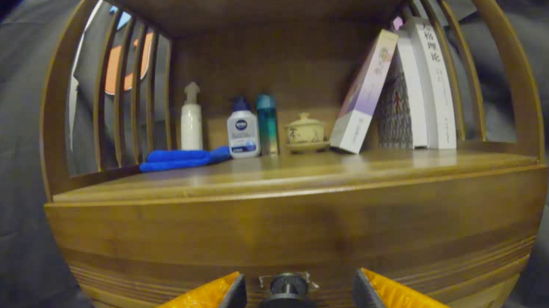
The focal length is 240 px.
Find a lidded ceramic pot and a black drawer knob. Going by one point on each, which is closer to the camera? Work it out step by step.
Lidded ceramic pot: at (305, 130), depth ≈ 43.6 cm
Black drawer knob: at (287, 303), depth ≈ 12.6 cm
Comparison: 12.6 < 43.6
Closer to the camera: black drawer knob
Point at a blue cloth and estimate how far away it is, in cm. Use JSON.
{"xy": [181, 158], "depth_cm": 37.8}
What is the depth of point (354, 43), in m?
0.484
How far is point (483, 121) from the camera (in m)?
0.246
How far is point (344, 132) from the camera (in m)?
0.349
